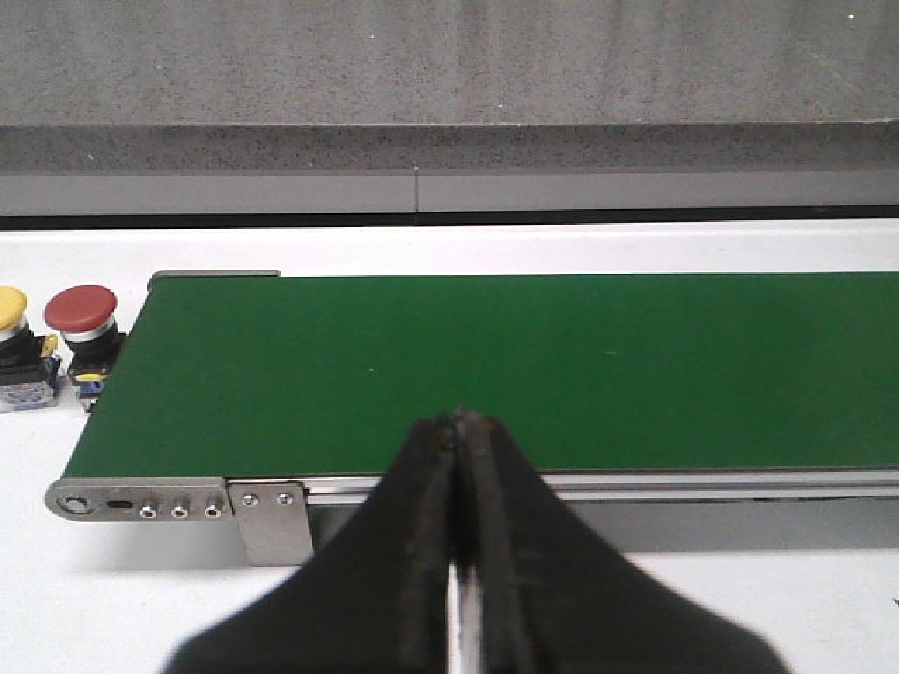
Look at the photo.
Prompt: If the camera turned away from the red button at (82, 308) by mistake, from which edge of the view would the red button at (82, 308) leave, left or right?
Response: Left

Prompt: Would cropping away the left half of the photo leave the red button at (82, 308) in it?
Response: No

Prompt: If this photo were flipped top-to-bottom, on which side of centre would the yellow button at (14, 301) be: right or left?
Response: Left

